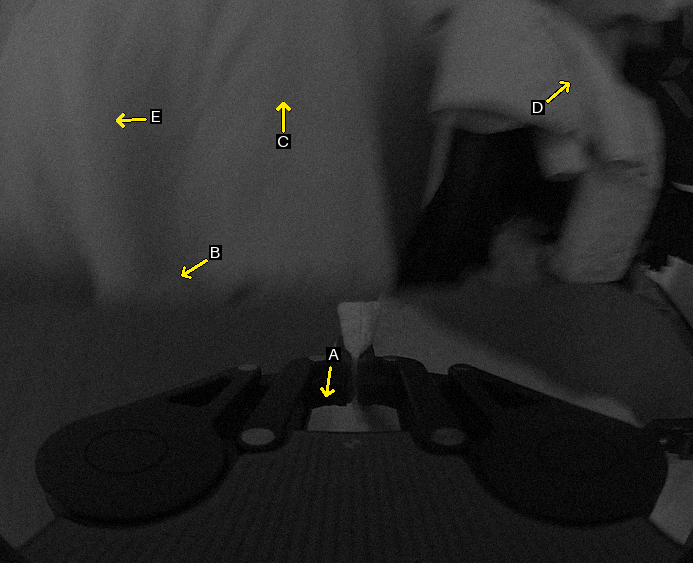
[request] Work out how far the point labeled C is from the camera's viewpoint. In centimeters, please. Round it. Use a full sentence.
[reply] The distance between the lens and the point labeled C is 32 centimetres.
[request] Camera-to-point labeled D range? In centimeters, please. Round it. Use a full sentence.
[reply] The camera sees the point labeled D at a depth of 27 centimetres.
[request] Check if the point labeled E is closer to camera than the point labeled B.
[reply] yes
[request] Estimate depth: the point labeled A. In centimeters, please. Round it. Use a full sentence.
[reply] Along the camera's viewing axis, the point labeled A is 10 centimetres out.
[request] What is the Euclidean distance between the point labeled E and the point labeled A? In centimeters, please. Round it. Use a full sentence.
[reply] Measured in 3D, the distance from the point labeled E to the point labeled A is 39 centimetres.
